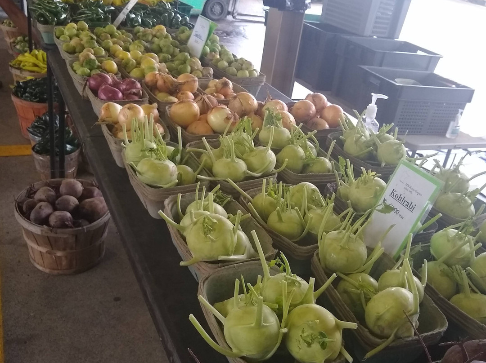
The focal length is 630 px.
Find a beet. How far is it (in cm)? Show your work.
Pixel: (92, 209)
Edges: (79, 214), (105, 204)
Span in pixels = √((105 - 79)² + (214 - 204)²) = 28 px
True span ≈ 10.2 cm
Distance from the camera = focal length × true span / span in pixels = 630 × 10.2 / 28 = 229.5 cm
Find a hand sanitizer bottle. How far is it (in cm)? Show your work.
Pixel: (372, 113)
Edges: (369, 130), (376, 93)
Span in pixels = √((376 - 369)² + (130 - 93)²) = 38 px
True span ≈ 11.9 cm
Distance from the camera = focal length × true span / span in pixels = 630 × 11.9 / 38 = 197.3 cm
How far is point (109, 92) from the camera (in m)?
1.876
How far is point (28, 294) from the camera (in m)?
2.196
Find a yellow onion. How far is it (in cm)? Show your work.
Pixel: (222, 119)
Edges: (207, 116), (237, 121)
Span in pixels = √((237 - 207)² + (121 - 116)²) = 30 px
True span ≈ 8.5 cm
Distance from the camera = focal length × true span / span in pixels = 630 × 8.5 / 30 = 178.5 cm
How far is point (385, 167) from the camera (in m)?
1.651
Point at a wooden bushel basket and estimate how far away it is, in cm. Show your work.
Pixel: (62, 240)
Edges: (14, 212), (99, 260)
Span in pixels = √((99 - 14)² + (260 - 212)²) = 98 px
True span ≈ 34.8 cm
Distance from the camera = focal length × true span / span in pixels = 630 × 34.8 / 98 = 223.7 cm
